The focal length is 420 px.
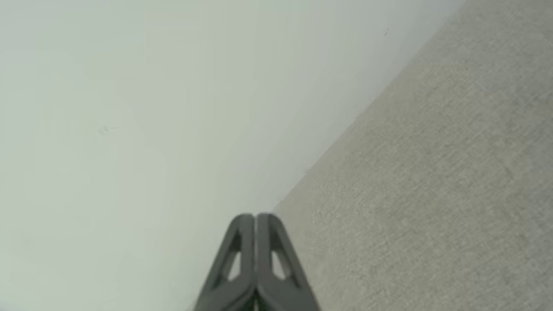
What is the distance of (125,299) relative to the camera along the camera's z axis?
36.46 inches

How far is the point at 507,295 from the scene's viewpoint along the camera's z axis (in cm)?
19.6

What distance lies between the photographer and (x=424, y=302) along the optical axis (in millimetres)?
232

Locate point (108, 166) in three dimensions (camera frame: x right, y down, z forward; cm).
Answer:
(-30.2, 2.0, 73.7)

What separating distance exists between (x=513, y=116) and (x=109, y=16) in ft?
1.793

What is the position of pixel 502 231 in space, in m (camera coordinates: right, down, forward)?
(0.116, 0.039, 0.218)

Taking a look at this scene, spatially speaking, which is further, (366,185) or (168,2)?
(168,2)

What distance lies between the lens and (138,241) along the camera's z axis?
0.831 m

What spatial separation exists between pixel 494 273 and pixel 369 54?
468mm

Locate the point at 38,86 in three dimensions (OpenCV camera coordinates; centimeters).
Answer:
(-38.3, -11.3, 66.4)

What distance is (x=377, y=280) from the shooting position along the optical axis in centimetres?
27.4

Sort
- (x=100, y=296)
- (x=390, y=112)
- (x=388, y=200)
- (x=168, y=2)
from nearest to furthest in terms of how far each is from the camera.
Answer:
(x=388, y=200)
(x=390, y=112)
(x=168, y=2)
(x=100, y=296)

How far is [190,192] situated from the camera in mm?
762

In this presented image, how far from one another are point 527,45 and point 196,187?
577 millimetres

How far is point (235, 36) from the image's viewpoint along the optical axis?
0.620 metres

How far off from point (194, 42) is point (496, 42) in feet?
1.394

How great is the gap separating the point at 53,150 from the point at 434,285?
694 mm

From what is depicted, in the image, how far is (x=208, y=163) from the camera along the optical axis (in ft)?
2.394

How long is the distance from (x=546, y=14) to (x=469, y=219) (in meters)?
0.148

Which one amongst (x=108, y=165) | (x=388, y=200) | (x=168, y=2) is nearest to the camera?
(x=388, y=200)

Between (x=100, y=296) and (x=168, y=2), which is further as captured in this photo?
(x=100, y=296)

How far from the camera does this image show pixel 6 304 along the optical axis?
0.954 m
